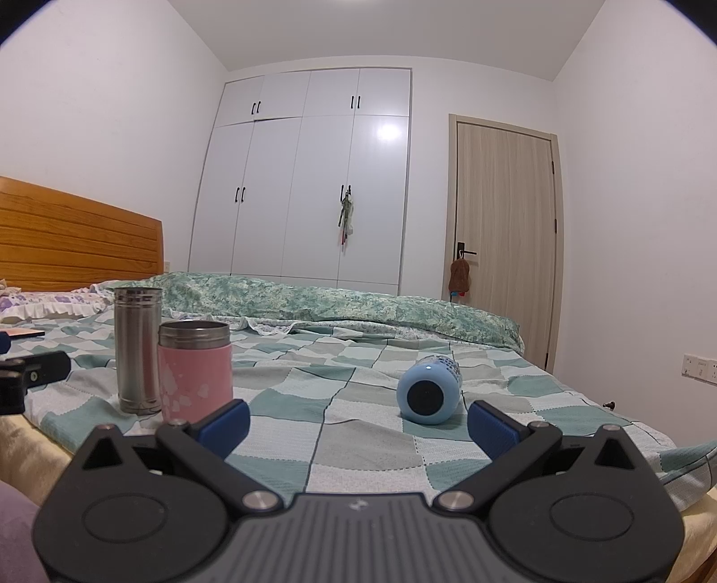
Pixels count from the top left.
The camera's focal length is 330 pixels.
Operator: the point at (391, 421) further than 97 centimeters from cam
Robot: No.
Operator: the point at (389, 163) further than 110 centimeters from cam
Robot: Yes.
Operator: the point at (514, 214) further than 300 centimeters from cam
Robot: No.
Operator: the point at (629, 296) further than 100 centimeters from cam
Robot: Yes.
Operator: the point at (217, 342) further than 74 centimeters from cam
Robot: No.
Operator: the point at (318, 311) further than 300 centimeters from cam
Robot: No.
